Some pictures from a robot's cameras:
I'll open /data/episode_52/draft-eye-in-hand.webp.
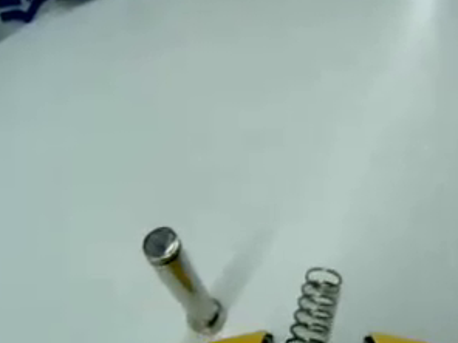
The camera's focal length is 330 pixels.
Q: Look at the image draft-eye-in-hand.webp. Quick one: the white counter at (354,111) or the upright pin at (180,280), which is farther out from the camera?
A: the white counter
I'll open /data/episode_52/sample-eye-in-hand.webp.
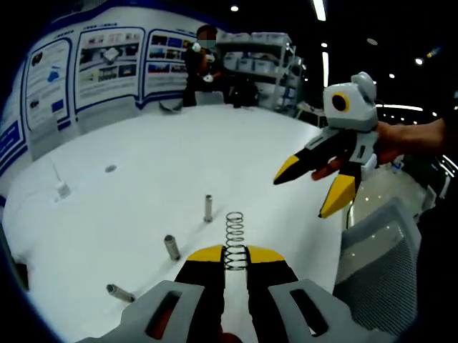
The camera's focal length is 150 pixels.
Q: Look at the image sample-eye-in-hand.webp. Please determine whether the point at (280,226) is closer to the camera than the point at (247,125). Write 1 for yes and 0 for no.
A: 1
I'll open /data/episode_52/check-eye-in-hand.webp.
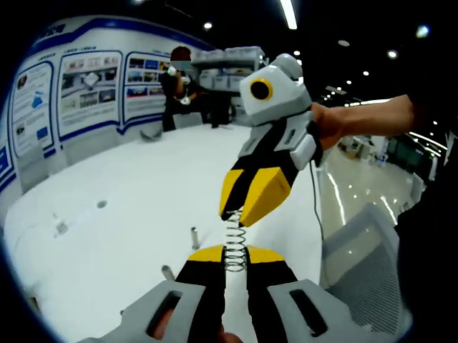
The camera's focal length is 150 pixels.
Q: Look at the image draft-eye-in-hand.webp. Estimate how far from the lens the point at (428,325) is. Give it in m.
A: about 0.107 metres
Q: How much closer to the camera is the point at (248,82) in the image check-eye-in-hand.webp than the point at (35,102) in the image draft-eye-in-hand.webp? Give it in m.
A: 0.169 metres
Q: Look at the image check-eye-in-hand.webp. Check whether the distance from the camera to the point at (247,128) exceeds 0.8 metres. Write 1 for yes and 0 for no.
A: 1
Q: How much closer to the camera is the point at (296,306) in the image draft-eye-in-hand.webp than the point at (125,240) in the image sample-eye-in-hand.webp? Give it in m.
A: 0.068 metres
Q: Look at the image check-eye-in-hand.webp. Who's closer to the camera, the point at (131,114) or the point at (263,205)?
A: the point at (263,205)
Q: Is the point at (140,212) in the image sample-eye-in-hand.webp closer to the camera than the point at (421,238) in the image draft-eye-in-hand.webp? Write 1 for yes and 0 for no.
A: 0
